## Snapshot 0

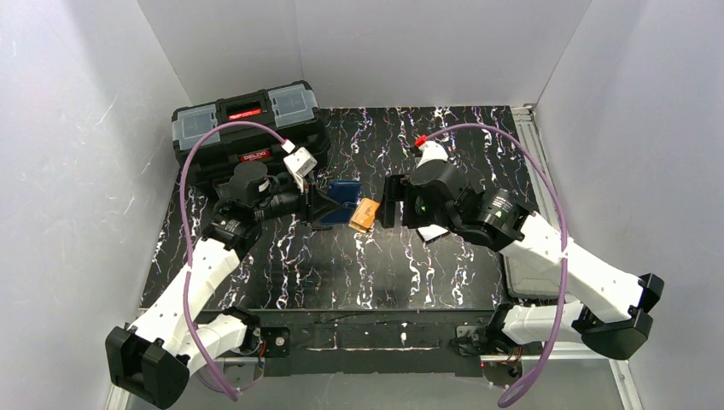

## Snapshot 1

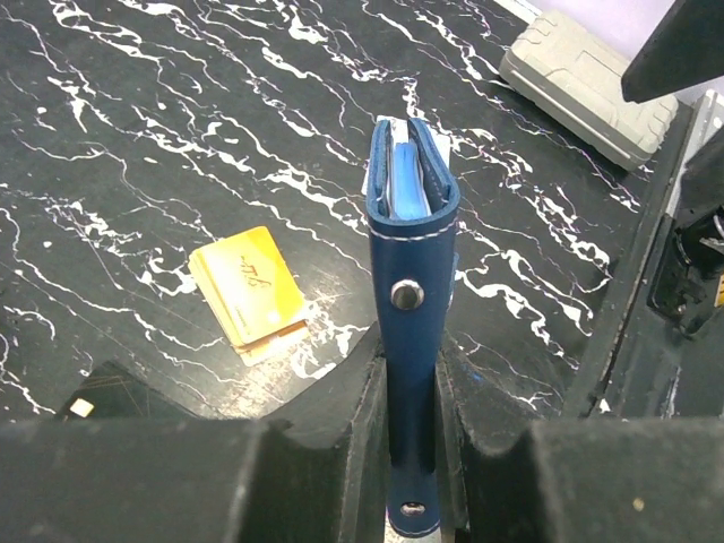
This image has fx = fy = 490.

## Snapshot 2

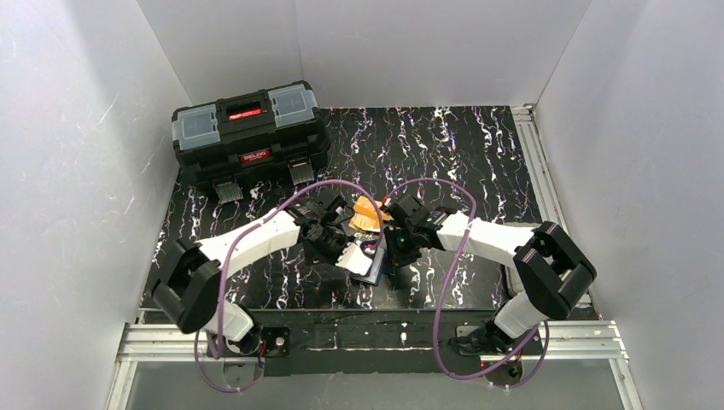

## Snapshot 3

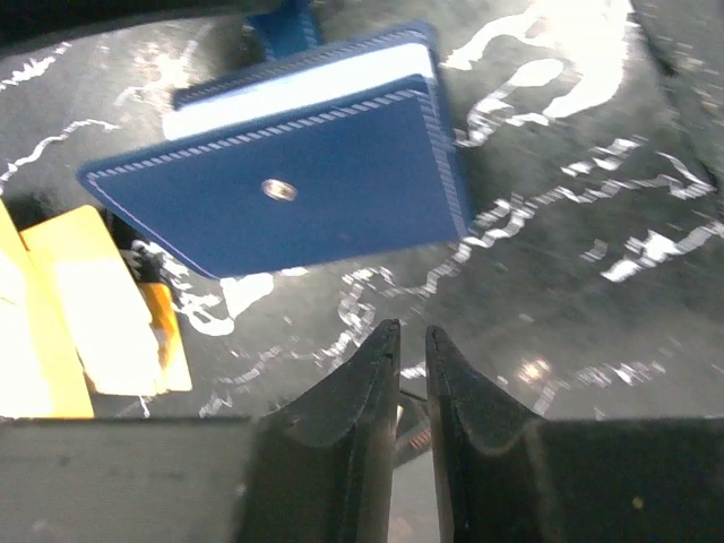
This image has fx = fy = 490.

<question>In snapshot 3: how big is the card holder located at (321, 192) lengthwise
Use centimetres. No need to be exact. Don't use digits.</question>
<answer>Eleven centimetres.</answer>
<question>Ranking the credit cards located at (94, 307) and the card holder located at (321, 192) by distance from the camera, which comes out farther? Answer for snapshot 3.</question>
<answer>The credit cards.</answer>
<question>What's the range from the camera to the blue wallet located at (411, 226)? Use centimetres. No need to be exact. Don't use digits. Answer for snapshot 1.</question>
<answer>Nine centimetres.</answer>
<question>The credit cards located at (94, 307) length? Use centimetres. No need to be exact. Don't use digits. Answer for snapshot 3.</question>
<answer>Nine centimetres.</answer>
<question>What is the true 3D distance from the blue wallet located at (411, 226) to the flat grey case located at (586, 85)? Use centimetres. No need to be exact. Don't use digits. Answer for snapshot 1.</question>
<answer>Fifty-three centimetres.</answer>
